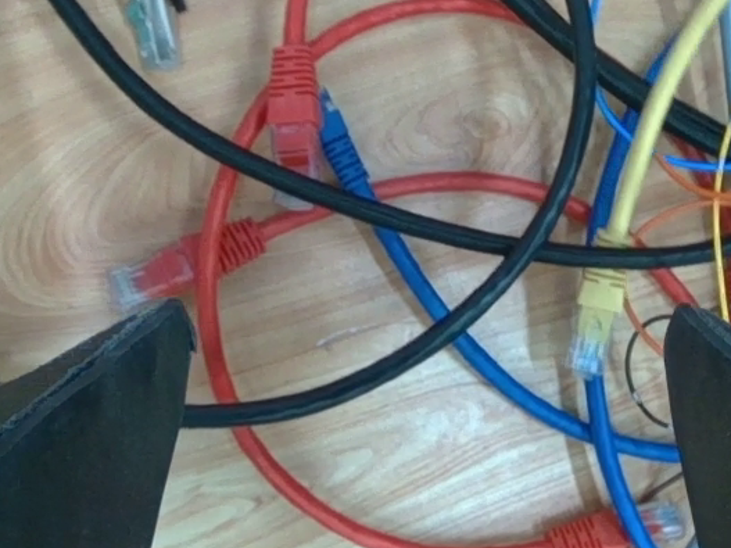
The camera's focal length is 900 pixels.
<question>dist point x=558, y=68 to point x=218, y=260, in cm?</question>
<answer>12.5 centimeters</answer>
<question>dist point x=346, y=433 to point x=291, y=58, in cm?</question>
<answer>11.0 centimeters</answer>
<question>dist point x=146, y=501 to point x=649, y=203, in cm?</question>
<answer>20.8 centimeters</answer>
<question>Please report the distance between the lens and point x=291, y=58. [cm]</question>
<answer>25.0 centimeters</answer>
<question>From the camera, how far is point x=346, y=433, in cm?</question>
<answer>27.2 centimeters</answer>
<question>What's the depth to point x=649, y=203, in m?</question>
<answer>0.289 meters</answer>
